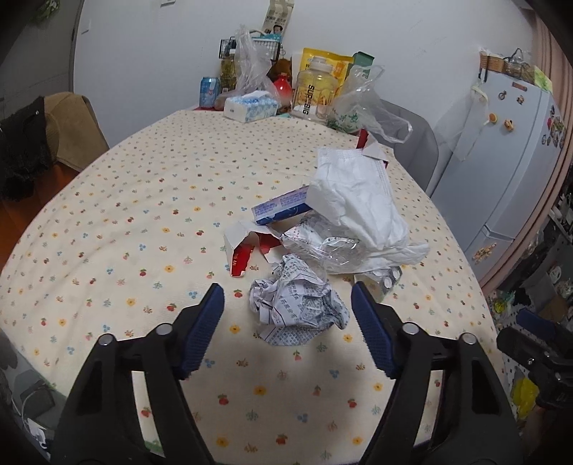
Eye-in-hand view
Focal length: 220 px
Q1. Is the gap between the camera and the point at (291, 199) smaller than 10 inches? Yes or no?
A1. Yes

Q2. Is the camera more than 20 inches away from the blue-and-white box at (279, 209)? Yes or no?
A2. No

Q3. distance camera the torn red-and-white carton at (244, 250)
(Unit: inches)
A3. 8.0 inches

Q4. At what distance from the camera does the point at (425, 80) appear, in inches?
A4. 31.8 inches

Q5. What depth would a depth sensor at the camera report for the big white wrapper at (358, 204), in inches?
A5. 6.2 inches

